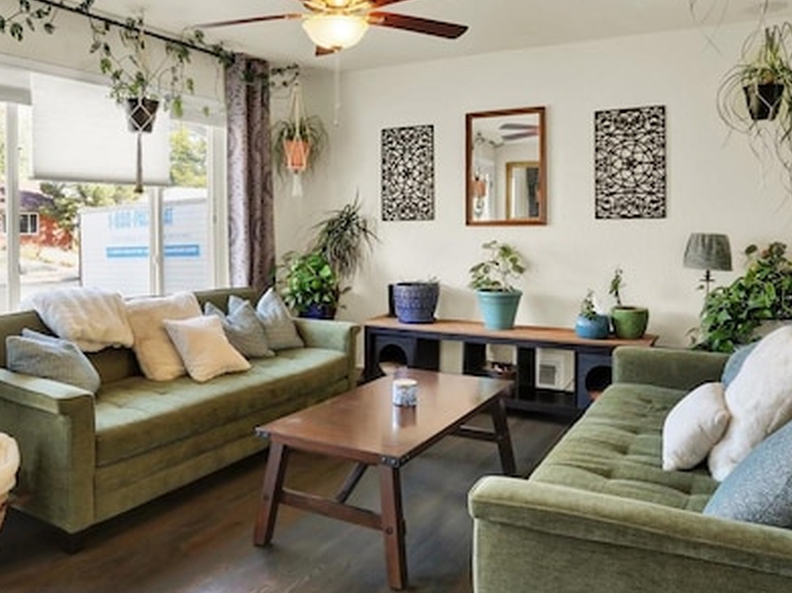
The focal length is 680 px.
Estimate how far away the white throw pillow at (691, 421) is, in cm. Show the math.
Opposite edges: (724, 386), (662, 468)
Real span: about 33.4 cm
Span in the image = sqrt((724 - 662)^2 + (468 - 386)^2) = 103 px
Depth = focal length * real span / span in the image = 680 * 33.4 / 103 = 220.5 cm
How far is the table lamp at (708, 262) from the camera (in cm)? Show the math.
Opposite edges: (707, 232), (707, 294)
Real span: about 34.8 cm
Span in the image = 294 - 232 = 62 px
Depth = focal length * real span / span in the image = 680 * 34.8 / 62 = 381.7 cm
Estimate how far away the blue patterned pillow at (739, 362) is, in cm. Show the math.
Opposite edges: (754, 341), (725, 385)
Real span: about 21.2 cm
Span in the image = sqrt((754 - 725)^2 + (385 - 341)^2) = 53 px
Depth = focal length * real span / span in the image = 680 * 21.2 / 53 = 272.0 cm
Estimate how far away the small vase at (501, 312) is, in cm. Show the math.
Opposite edges: (476, 295), (521, 295)
Real span: about 30.5 cm
Span in the image = 521 - 476 = 45 px
Depth = focal length * real span / span in the image = 680 * 30.5 / 45 = 460.9 cm
